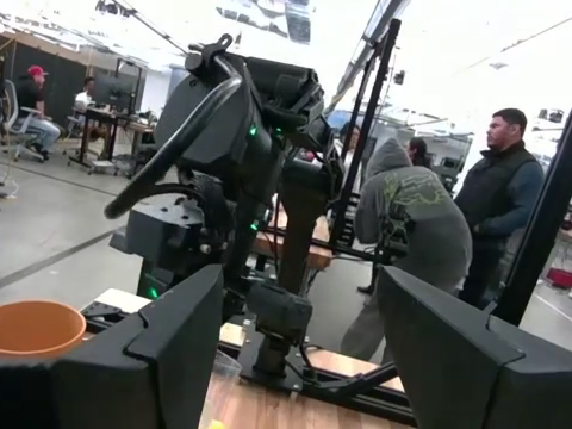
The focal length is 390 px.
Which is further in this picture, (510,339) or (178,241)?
(178,241)

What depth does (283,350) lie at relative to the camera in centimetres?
71.5

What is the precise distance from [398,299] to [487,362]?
0.032m

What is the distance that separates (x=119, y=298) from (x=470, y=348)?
911mm

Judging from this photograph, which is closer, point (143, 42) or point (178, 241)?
point (178, 241)

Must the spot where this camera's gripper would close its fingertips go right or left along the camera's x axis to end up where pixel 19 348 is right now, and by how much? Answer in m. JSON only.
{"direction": "left", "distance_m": 0.233}

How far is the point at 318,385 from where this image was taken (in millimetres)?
711

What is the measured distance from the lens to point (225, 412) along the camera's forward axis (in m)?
0.610

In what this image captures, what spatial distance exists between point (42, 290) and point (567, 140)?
111.21 inches

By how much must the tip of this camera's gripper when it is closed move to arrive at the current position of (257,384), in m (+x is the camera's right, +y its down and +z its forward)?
(-0.058, 0.292, 0.593)

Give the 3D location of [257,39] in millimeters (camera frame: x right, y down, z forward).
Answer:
(-387, -2373, 5232)

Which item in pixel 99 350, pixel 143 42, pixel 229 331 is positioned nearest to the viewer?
pixel 99 350

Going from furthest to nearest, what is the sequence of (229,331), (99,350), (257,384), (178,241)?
1. (229,331)
2. (257,384)
3. (178,241)
4. (99,350)

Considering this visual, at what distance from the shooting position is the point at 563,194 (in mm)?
609

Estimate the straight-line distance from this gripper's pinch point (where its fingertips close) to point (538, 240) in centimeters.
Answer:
65.3

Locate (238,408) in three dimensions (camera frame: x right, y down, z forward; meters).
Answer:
(-0.079, 0.321, 0.631)

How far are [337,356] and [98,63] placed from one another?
5.697 meters

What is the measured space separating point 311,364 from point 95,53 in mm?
5753

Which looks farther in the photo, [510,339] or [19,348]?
[19,348]

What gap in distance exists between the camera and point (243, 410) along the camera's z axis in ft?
2.058

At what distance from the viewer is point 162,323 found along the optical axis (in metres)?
0.070

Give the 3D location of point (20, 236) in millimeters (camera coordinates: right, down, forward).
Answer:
(-2231, 186, 3130)

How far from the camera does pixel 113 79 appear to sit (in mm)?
5244

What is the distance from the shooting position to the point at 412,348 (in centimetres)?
8.5

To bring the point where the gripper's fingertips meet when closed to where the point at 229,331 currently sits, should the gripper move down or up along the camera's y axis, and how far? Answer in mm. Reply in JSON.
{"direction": "down", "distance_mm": 240}

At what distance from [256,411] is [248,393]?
0.140ft

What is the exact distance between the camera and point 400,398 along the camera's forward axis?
762 millimetres
